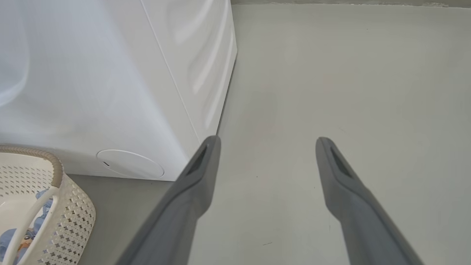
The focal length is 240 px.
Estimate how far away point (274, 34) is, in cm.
73.8
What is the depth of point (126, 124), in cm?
29.6
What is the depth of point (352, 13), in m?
0.794
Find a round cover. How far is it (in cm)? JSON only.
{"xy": [129, 163], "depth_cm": 38.3}
